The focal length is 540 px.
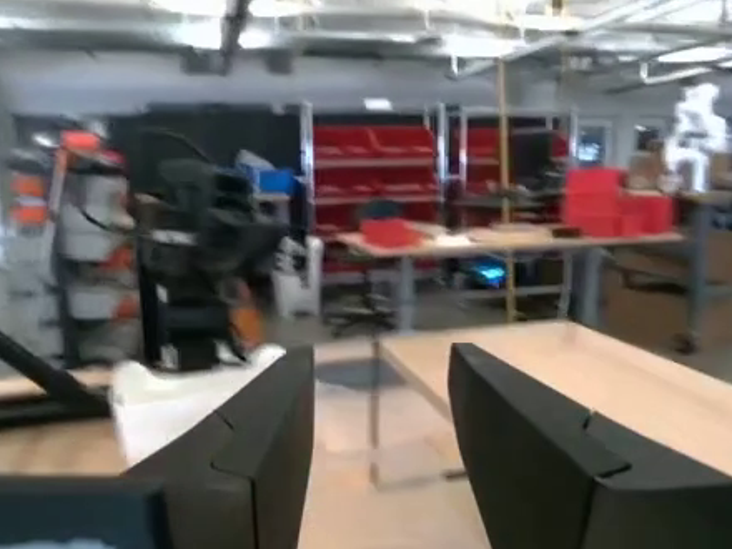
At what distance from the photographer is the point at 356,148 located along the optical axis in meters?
3.83

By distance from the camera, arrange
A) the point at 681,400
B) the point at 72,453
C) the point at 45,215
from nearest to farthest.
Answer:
the point at 681,400, the point at 72,453, the point at 45,215

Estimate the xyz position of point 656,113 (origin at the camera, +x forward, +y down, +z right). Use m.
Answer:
(5.102, -1.482, 2.661)

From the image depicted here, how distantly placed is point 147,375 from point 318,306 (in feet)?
10.07

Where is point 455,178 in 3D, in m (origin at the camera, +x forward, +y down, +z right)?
(3.942, -0.695, 0.636)

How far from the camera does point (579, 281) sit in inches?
135.43

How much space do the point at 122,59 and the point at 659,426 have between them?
4.81 meters

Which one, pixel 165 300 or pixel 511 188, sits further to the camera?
pixel 511 188

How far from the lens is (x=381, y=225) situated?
8.061 feet

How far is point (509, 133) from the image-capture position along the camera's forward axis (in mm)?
3851

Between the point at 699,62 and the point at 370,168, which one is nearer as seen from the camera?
the point at 370,168

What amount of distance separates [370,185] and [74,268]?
2.16m

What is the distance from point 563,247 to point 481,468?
265.4cm

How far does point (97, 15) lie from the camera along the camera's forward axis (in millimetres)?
3743

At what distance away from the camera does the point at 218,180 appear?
0.55 meters

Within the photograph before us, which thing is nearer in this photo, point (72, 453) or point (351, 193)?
point (72, 453)

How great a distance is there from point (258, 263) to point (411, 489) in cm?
26.2

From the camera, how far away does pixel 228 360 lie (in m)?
0.68

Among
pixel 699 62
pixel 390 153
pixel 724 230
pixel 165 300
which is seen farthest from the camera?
pixel 699 62

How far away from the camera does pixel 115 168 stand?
101.18 inches

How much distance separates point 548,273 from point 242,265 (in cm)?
329.2

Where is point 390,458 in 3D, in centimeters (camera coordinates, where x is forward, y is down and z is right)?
(55.0, 18.7, 2.3)

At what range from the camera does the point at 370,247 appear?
2.45 m
